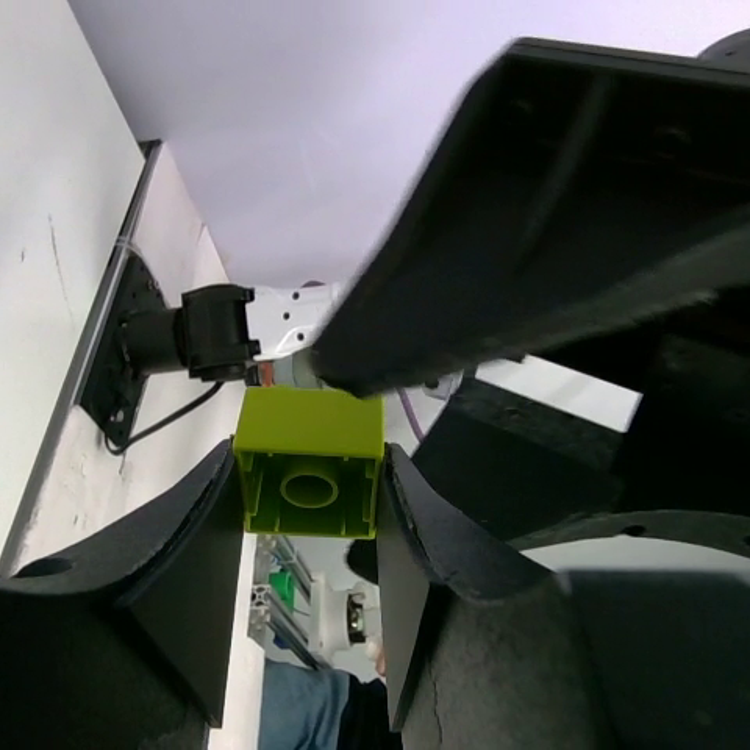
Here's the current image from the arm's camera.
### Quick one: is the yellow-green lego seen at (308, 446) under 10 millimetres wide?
No.

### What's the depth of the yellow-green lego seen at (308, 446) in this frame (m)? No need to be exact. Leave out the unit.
0.13

